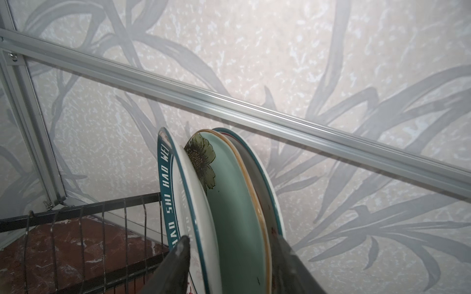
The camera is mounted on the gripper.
Prompt: Say the depth of the cream floral plate at 213,154. No need to be exact.
Response: 17 cm

Prompt: What left-right shift would put the TCP in line with the teal-rimmed plate at 179,224? No need to be exact.
Response: 7 cm left

Prompt: Which way should you move, and how far in each direction, so you point directly at the cream floral plate at 213,154? No need to be exact.
Response: 2 cm left and 1 cm up

Prompt: Along the approach axis only, how far from the fingertips to the teal-rimmed plate at 179,224? No need to be exact.
Response: 10 cm

